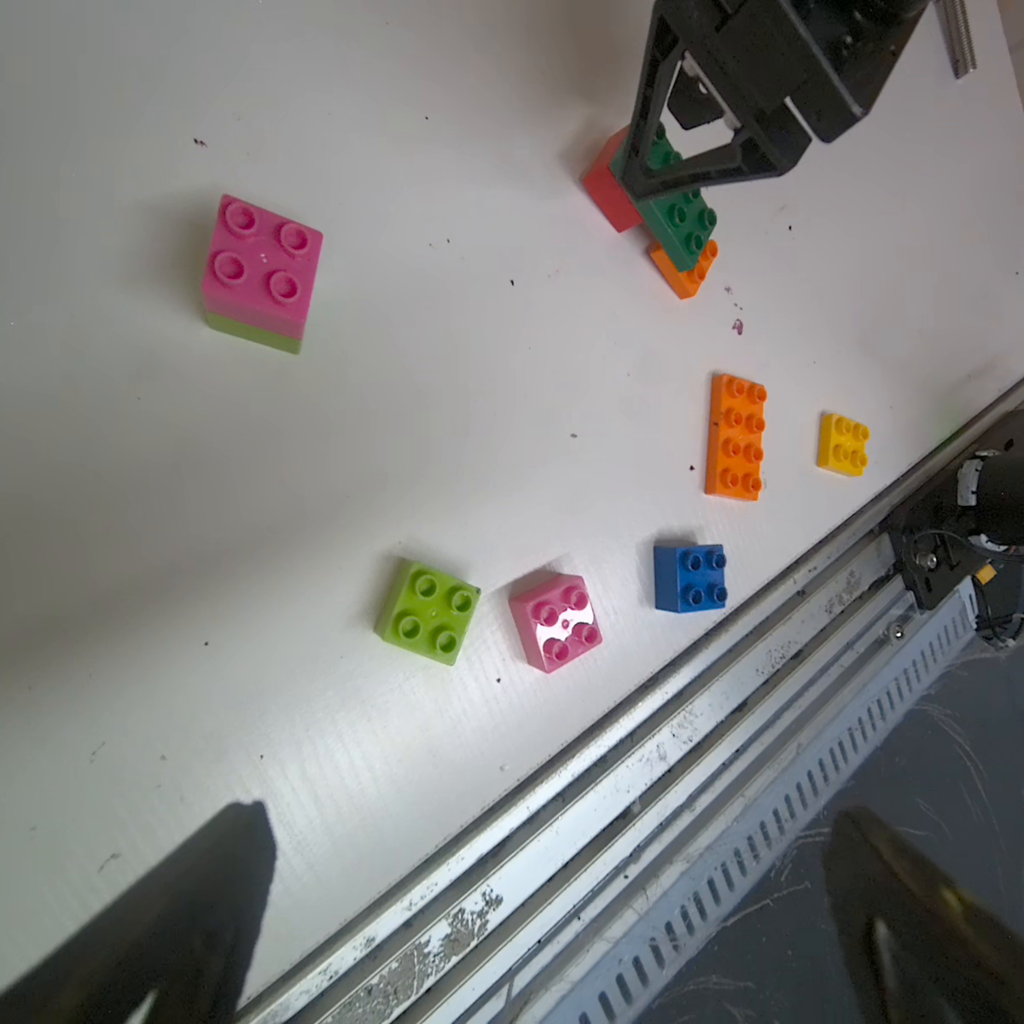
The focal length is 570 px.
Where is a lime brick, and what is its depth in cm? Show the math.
Location: (429, 613)
Endpoints: (386, 596), (468, 627)
Size in the image = √((468 − 386)² + (627 − 596)²) = 88 px
Physical size ≈ 3.5 cm
Distance = focal length × physical size / size in the image = 570 × 3.5 / 88 = 22.7 cm
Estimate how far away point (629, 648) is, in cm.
29.1
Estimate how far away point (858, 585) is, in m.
0.37
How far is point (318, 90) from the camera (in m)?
0.23
